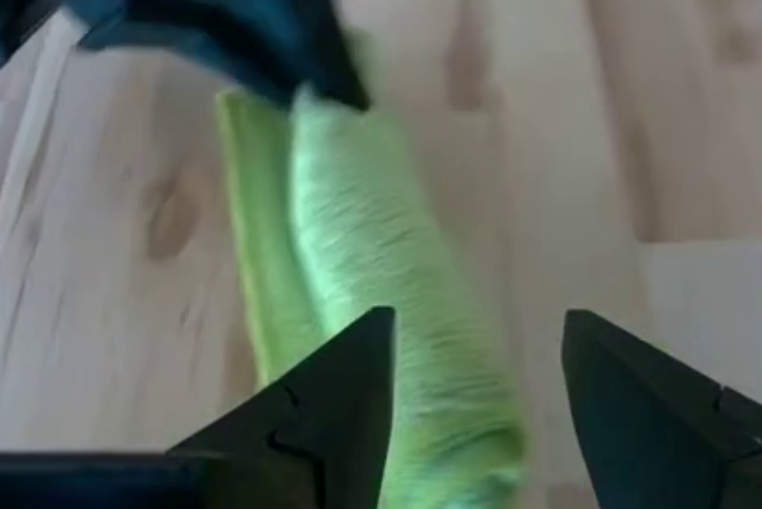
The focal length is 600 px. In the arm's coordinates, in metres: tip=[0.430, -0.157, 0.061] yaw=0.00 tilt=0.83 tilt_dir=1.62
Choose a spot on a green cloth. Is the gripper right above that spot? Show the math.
Green cloth: pixel (346, 250)
Spot straight below the gripper: (486, 388)
Gap right in the image ≈ -0.037 m
Gap up in the image ≈ 0.038 m
Image right, in the arm's axes = (cos(yaw), sin(yaw)) = (cos(0.00), sin(0.00)) = (1.000, 0.000)
Image up, in the arm's axes = (-sin(yaw), cos(yaw)) = (0.000, 1.000)
Move = gap right × image right + gap up × image up = -0.037 × (1.000, 0.000) + 0.038 × (0.000, 1.000) = (-0.037, 0.038) m
New position = tip + move = (0.430, -0.157) + (-0.037, 0.038) = (0.393, -0.119) m
Distance to move = √((-0.037)² + 0.038²) = 0.053 m
Lined up (within 0.02 m)? 0.053 ≥ 0.02, so no
